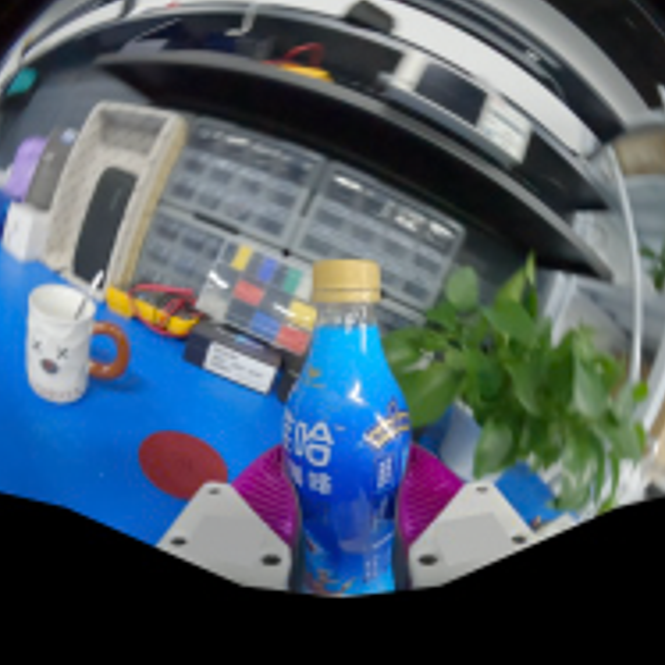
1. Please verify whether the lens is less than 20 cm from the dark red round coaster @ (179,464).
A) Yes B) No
B)
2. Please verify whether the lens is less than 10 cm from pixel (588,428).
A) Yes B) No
B)
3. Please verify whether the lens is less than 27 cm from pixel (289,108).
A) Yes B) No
B)
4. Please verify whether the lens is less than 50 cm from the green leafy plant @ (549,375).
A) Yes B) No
A)
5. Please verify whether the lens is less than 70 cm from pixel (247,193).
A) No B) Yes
B)
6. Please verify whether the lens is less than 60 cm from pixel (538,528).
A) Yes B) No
A)
